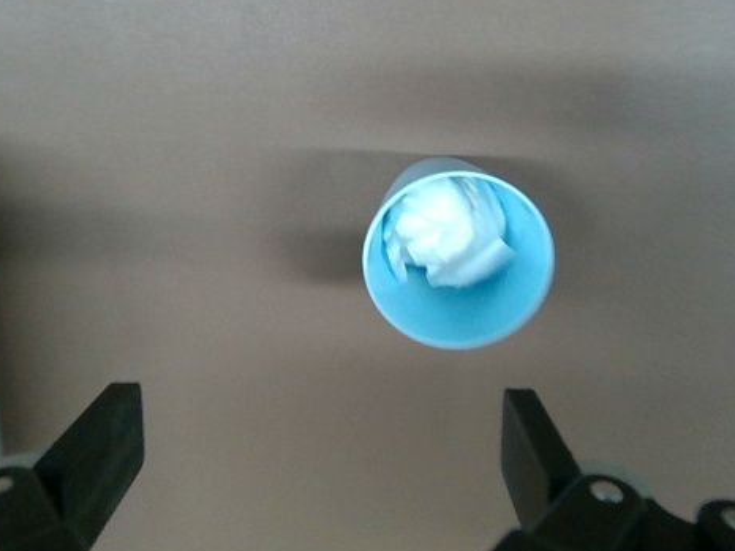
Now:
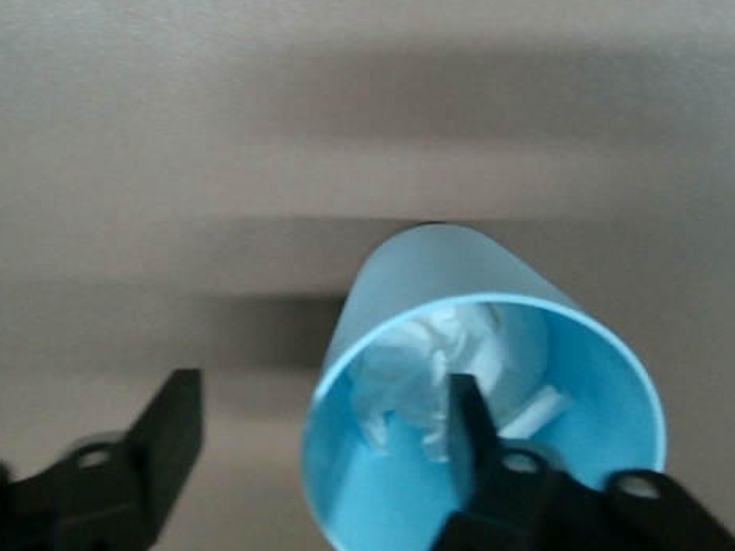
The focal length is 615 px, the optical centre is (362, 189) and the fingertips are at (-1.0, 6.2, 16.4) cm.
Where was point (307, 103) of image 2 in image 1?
[364, 80]
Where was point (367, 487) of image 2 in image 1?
[397, 296]
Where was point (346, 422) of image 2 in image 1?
[385, 263]
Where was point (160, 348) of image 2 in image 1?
[262, 233]
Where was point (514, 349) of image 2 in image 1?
[481, 221]
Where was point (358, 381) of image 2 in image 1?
[390, 239]
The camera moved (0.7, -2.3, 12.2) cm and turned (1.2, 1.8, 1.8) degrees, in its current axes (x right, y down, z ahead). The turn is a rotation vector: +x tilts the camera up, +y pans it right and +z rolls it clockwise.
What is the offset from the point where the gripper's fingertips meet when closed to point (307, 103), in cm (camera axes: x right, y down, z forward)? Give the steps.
Same point in image 1: (364, 80)
Lens distortion: small
Without the rotation = (364, 80) rotated by (-1.2, -1.8, -1.8) degrees = (341, 93)
Disparity in x = 341 − 307 = 34 px
Pixels from centre = 341 − 362 = -21 px
Depth = (focal length × move right − pixels from centre × move ahead) ÷ disparity = (615 × 0.7 − (-21) × 12.2) ÷ 34 = (430.5 − (-256.2)) ÷ 34 = 686.7 ÷ 34 = 20.2 cm
Right of the camera = (x − centre x) × depth ÷ focal length = (307 − 362) × 20.2 ÷ 615 = -1.8 cm
Down from the camera = (y − centre y) × depth ÷ focal length = (103 − 189) × 20.2 ÷ 615 = -2.8 cm
From the fingertips = (right, down, depth) − fingertips = (-1.8, -2.8, 20.2) − (-1.0, 6.2, 16.4) = (-0.8, -9.0, 3.8) cm
Would closing now pinch that exact spot? no
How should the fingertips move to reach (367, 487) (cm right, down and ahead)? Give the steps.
Same point in image 1: (397, 296)
Lens distortion: small
Without the rotation = (397, 296) rotated by (-1.2, -1.8, -1.8) degrees = (381, 308)
Disparity in y = 308 − 487 = -179 px
Pixels from centre = 308 − 189 = 119 px
Depth = (focal length × move down − pixels from centre × move ahead) ÷ disparity = (615 × (-2.3) − 119 × 12.2) ÷ (-179) = (-1414.5 − 1451.8) ÷ (-179) = -2866.3 ÷ (-179) = 16.0 cm
Right of the camera = (x − centre x) × depth ÷ focal length = (367 − 362) × 16.0 ÷ 615 = 0.1 cm
Down from the camera = (y − centre y) × depth ÷ focal length = (487 − 189) × 16.0 ÷ 615 = 7.8 cm
From the fingertips = (right, down, depth) − fingertips = (0.1, 7.8, 16.0) − (-1.0, 6.2, 16.4) = (1.1, 1.6, -0.4) cm
Would closing now pinch that exact spot? maybe
